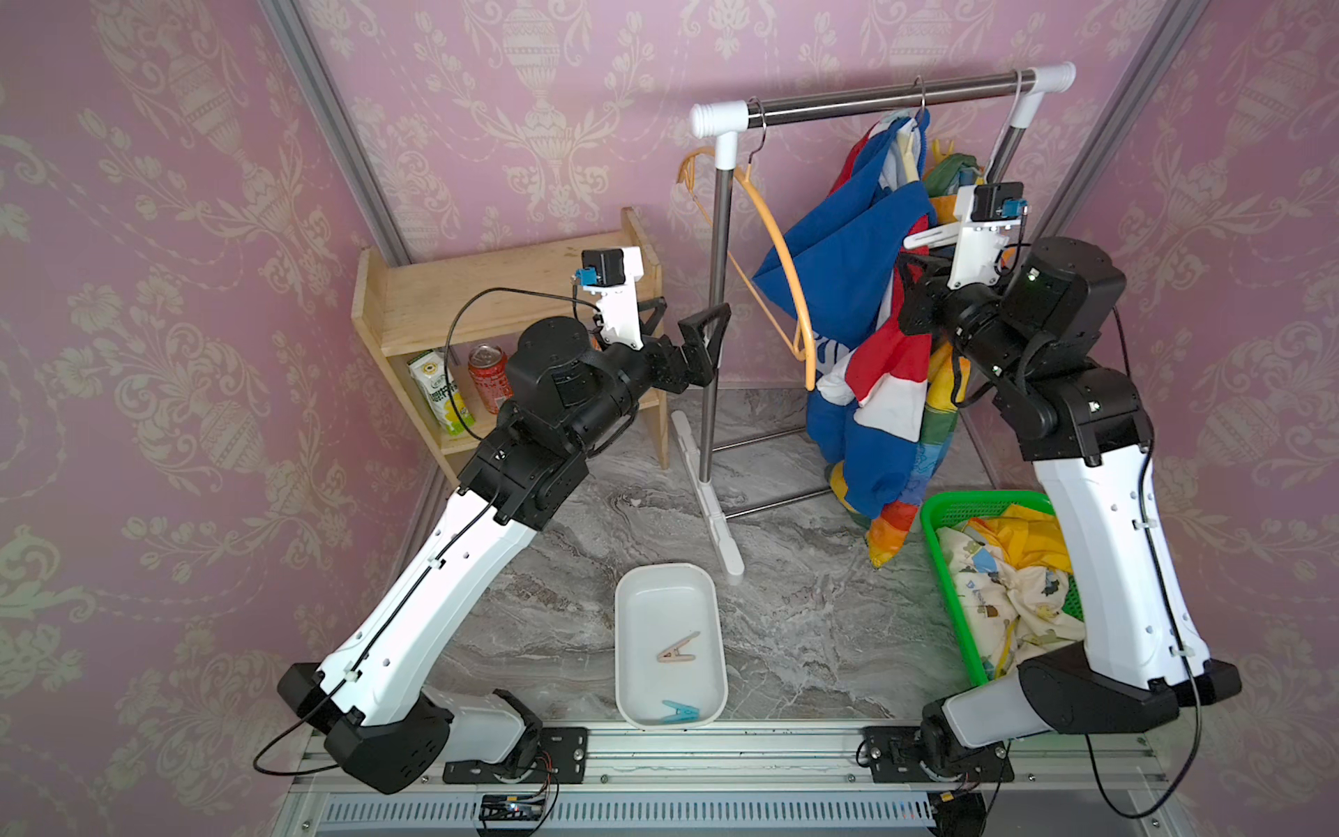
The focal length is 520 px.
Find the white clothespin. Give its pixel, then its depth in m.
(634, 649), 0.852 m
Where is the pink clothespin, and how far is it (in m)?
(671, 654), 0.838 m
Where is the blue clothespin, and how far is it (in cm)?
(681, 713), 78.8 cm
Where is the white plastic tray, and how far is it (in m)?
(671, 643), 0.852 m
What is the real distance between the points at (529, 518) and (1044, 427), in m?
0.417
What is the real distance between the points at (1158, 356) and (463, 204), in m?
1.139
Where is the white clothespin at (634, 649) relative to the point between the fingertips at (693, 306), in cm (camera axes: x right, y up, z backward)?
-9.0, -49.3, -29.0
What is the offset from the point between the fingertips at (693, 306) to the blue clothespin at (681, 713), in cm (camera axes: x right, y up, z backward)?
-1.3, -56.4, -22.6
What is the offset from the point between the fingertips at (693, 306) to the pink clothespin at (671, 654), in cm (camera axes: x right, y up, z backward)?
-2.9, -49.5, -27.6
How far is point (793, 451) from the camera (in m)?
1.102
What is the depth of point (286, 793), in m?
0.732
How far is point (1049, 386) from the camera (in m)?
0.412
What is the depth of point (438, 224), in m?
0.955
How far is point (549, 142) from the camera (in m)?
0.847
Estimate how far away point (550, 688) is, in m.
0.816
